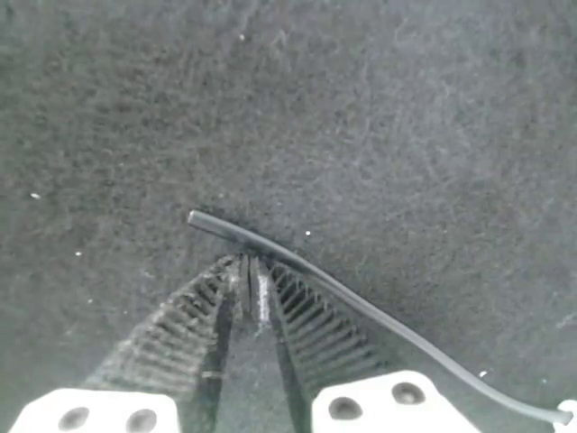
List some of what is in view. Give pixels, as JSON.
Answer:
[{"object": "wire", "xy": [220, 229]}]

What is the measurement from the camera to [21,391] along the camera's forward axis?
5.01 inches

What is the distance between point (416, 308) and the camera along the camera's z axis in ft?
0.40

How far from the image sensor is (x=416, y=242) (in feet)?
0.38

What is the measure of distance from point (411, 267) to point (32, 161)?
10.6 centimetres

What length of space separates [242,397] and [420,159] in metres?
0.09

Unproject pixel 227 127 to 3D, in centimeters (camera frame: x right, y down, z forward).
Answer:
(-1.4, -2.1, 10.4)

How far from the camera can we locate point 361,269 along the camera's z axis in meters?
0.12

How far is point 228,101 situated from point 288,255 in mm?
45

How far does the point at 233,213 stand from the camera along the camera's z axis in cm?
11.1

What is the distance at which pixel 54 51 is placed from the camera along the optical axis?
0.10 metres

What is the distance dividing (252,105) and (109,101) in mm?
35

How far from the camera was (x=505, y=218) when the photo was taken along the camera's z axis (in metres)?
0.11

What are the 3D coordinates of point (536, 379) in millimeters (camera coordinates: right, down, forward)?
(84, 56, 136)

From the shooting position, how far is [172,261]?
0.377ft
